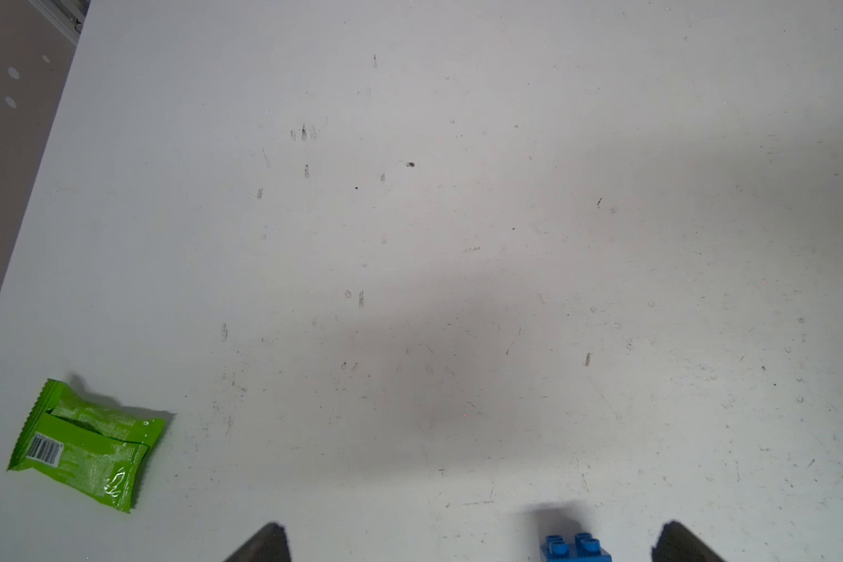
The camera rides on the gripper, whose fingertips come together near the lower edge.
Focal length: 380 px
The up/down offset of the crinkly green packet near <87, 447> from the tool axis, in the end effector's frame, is 7.8 centimeters down.
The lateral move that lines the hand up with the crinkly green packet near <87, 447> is 23.4 centimeters left.
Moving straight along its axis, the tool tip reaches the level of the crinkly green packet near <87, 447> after 11.3 centimeters.
